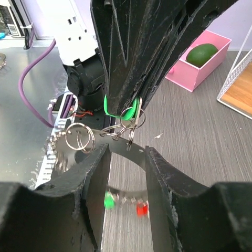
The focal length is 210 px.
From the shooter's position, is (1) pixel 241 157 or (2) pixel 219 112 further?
(2) pixel 219 112

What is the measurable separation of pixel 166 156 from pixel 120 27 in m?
0.340

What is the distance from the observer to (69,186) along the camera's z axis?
75mm

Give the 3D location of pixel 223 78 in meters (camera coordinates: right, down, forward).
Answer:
(0.266, -0.130, 0.553)

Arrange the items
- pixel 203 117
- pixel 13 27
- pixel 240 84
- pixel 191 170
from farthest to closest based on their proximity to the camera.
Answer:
pixel 13 27 → pixel 240 84 → pixel 203 117 → pixel 191 170

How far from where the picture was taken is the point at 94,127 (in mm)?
465

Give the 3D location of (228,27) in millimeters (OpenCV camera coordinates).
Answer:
(314, -299, 617)

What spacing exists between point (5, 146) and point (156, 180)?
1.509ft

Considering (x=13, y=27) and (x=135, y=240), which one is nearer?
(x=135, y=240)

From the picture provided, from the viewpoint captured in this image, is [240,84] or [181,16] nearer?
[181,16]

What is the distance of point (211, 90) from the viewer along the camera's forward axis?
0.529 m

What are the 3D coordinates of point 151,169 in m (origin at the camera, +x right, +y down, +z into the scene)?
(0.013, 0.022, 0.103)

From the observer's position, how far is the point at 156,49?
0.359 ft

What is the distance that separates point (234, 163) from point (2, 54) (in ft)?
2.368

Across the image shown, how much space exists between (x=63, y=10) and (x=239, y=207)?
0.378 meters

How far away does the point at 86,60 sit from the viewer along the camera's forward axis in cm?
38.1

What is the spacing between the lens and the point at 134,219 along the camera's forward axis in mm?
356

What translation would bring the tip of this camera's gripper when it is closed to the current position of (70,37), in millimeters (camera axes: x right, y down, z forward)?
(-95, -170, 205)

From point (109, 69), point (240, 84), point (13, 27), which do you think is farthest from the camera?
point (13, 27)

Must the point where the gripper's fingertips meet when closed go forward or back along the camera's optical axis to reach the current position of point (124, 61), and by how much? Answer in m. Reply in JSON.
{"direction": "back", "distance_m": 0.025}

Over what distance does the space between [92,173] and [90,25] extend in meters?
0.674

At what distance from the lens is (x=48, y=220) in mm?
48

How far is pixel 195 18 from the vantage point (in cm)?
10.2

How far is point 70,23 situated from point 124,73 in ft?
0.903

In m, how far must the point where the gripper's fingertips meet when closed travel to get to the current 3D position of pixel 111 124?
0.333

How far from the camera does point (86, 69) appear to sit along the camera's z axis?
0.383m

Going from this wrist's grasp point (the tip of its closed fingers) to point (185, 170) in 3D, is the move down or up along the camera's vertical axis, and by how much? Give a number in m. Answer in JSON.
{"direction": "down", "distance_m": 0.071}
